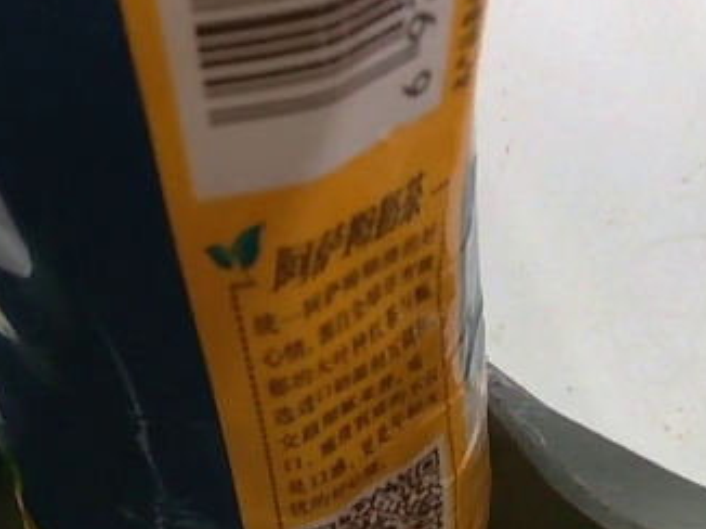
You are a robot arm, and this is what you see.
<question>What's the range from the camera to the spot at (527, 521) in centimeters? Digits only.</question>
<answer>10.0</answer>
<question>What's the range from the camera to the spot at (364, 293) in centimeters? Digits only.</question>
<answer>7.3</answer>
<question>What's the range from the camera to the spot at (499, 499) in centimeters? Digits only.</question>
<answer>11.1</answer>
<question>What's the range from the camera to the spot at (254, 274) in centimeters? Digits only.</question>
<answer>6.6</answer>
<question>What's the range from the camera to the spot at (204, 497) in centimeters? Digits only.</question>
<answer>8.0</answer>
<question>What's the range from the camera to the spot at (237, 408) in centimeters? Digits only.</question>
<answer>7.3</answer>
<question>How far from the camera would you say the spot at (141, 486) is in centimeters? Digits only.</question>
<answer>8.0</answer>
